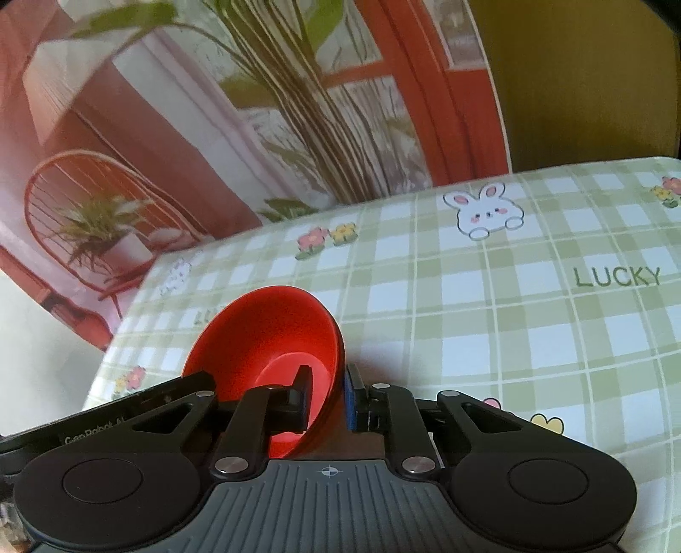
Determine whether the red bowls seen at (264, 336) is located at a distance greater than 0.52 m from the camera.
No
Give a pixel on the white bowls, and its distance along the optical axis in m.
No white bowls in view
